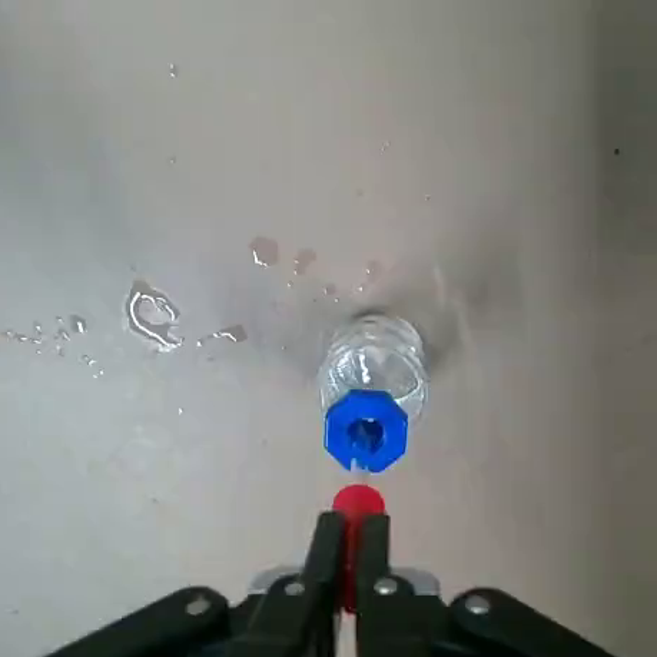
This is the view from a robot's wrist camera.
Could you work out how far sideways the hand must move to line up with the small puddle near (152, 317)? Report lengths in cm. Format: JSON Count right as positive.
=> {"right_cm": -13.4}
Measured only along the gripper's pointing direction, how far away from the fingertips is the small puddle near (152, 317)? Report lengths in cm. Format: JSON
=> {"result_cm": 18.4}
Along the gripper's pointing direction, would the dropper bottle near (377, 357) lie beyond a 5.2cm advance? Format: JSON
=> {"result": true}
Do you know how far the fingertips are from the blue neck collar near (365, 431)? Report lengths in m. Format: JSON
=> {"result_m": 0.085}
